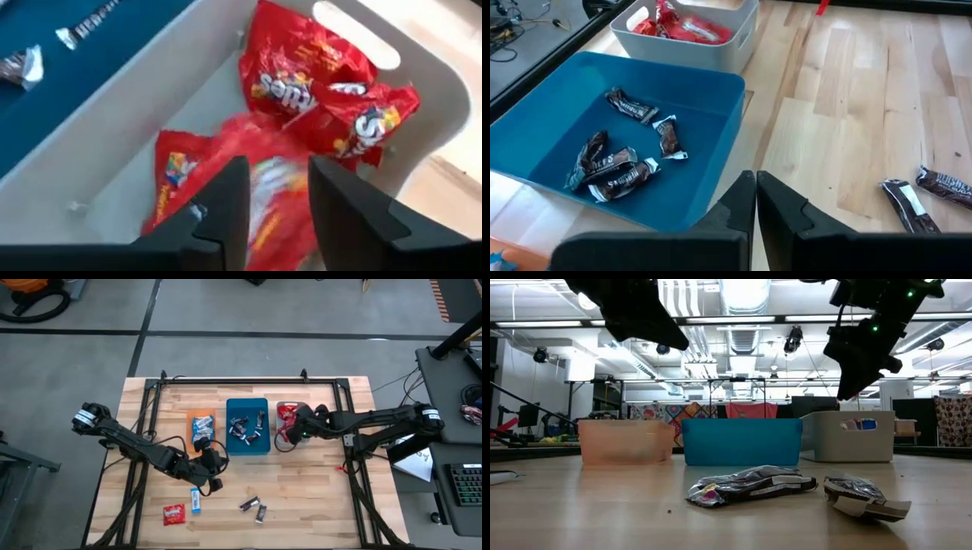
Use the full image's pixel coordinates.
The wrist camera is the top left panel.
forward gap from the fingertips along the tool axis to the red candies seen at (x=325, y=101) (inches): 2.6
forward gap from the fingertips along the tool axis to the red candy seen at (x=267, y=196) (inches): 2.5
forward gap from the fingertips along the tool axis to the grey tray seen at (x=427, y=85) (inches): 3.1
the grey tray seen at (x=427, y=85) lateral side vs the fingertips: right
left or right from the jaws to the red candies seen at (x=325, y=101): right
